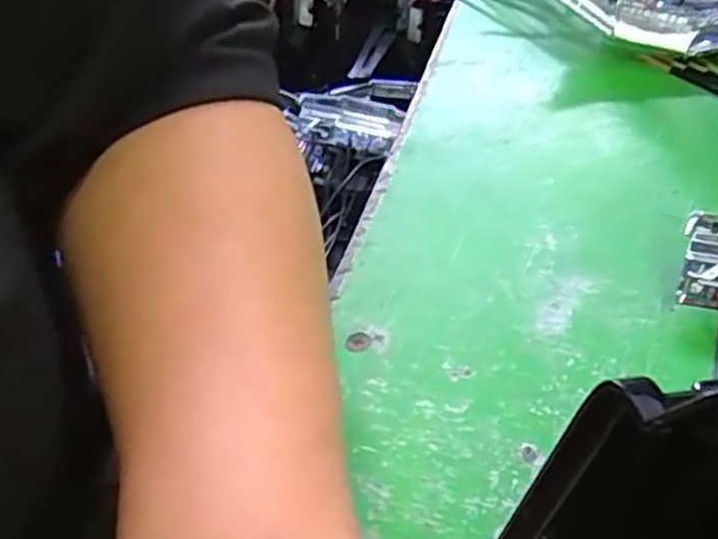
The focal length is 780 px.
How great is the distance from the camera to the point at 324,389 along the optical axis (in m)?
0.202

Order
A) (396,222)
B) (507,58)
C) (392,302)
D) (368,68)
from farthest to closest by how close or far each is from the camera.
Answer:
(368,68) > (507,58) > (396,222) > (392,302)

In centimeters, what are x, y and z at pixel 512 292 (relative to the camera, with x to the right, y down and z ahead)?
(5.9, 0.9, 29.4)

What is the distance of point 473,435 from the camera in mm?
254

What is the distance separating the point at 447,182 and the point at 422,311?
0.076m

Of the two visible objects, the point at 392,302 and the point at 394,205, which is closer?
the point at 392,302

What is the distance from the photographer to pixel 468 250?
31.6 cm

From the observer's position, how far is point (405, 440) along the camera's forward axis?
0.258m

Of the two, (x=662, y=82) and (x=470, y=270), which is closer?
(x=470, y=270)

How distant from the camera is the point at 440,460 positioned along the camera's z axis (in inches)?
9.84

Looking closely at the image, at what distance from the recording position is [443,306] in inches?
11.73

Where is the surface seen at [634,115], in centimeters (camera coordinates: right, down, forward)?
(12.8, -7.2, 35.7)

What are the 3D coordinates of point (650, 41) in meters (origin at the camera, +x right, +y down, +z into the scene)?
(0.141, -0.110, 0.374)

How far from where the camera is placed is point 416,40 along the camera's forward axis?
87.2 cm

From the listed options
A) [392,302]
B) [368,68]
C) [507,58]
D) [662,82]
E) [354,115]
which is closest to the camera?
[392,302]

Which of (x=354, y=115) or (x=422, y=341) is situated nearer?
(x=422, y=341)

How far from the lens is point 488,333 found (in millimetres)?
283

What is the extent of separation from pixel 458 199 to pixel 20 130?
0.589 ft

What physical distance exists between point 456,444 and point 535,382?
0.036 metres

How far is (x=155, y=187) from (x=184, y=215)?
0.012 meters

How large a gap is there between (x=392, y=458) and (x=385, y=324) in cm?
5.9

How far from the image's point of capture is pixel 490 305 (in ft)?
0.961

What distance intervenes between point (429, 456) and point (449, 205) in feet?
0.408
